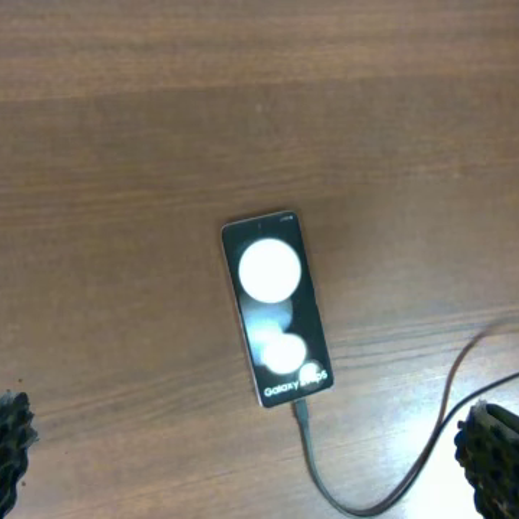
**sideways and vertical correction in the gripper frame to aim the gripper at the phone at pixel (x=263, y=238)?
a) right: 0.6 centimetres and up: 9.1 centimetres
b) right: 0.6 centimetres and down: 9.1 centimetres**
b

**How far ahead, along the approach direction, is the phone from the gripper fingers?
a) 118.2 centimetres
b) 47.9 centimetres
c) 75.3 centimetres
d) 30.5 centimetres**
d

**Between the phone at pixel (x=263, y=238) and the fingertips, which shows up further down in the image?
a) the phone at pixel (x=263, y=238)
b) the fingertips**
b

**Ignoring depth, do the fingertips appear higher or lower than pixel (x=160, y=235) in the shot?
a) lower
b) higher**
a

